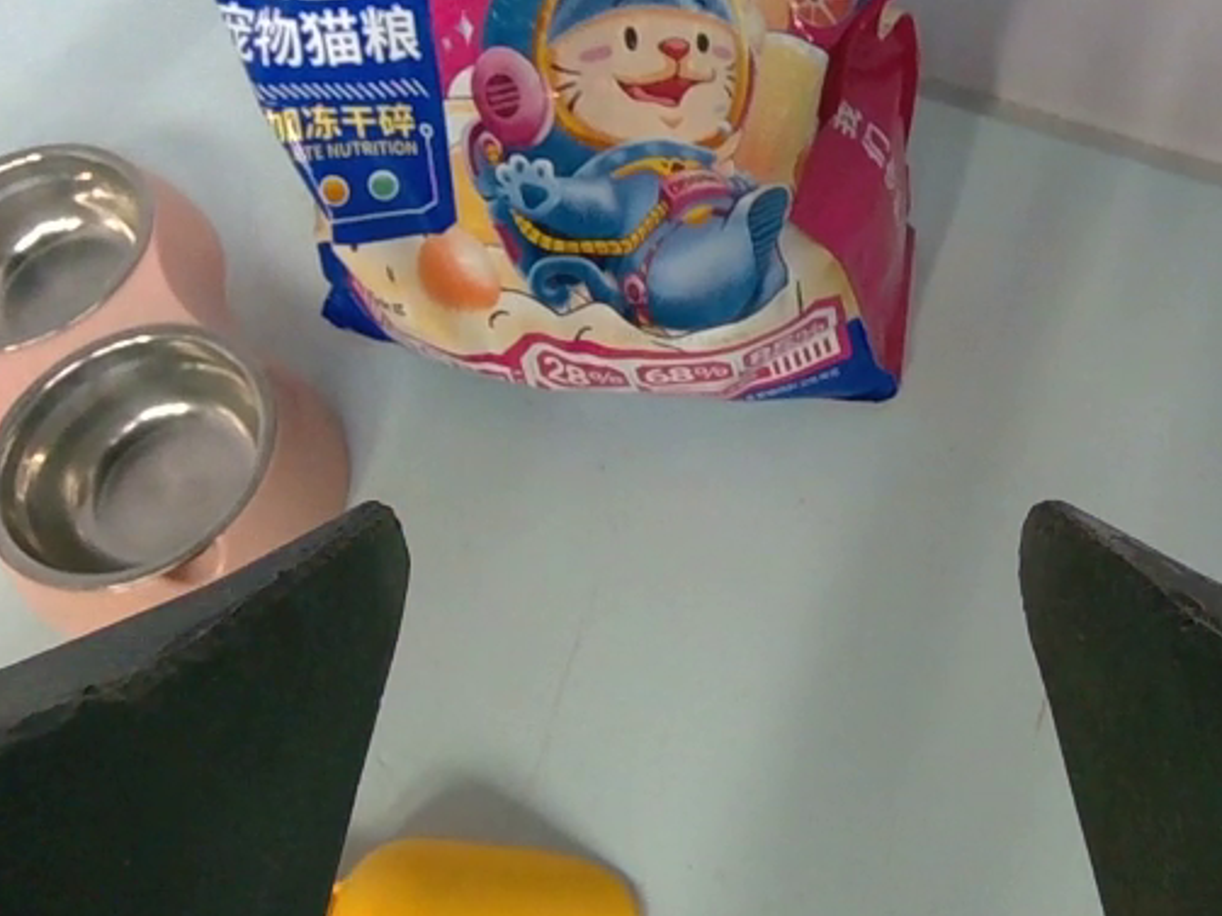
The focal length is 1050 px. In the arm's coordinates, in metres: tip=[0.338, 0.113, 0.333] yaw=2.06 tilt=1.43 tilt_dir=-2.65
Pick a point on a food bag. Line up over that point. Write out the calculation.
Food bag: pixel (576, 52)
Spot straight below the gripper: (754, 851)
Error right in the picture ≈ -0.053 m
Error up in the picture ≈ 0.239 m
Picture right, in the arm's axes = (cos(yaw), sin(yaw)) = (cos(2.06), sin(2.06)) = (-0.470, 0.883)
Picture up, in the arm's axes = (-sin(yaw), cos(yaw)) = (-0.883, -0.470)
Move = error right · picture right + error up · picture up = -0.053 · (-0.470, 0.883) + 0.239 · (-0.883, -0.470) = (-0.186, -0.159) m
New position = tip + move = (0.338, 0.113) + (-0.186, -0.159) = (0.152, -0.046) m
Distance to move = √((-0.186)² + (-0.159)²) = 0.245 m
Lined up to begin with (within 0.02 m)? 0.245 ≥ 0.02, so no
